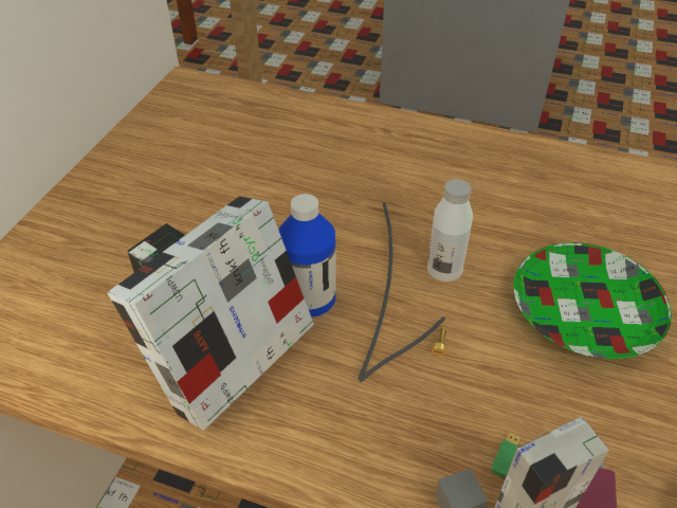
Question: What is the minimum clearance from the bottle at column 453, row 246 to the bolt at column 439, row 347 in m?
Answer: around 0.083 m

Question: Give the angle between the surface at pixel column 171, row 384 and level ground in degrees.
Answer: around 90°

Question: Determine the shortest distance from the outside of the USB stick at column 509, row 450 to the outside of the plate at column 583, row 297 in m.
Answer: around 0.124 m

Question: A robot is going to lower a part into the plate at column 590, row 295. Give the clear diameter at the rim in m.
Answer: around 0.182 m

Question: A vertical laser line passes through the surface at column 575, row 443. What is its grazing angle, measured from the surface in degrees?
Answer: around 90°

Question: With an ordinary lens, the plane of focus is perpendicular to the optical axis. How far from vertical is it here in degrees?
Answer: around 46°

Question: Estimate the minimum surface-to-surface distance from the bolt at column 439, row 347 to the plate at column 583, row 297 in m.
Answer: around 0.092 m

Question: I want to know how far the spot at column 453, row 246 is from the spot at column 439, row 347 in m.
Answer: around 0.126 m

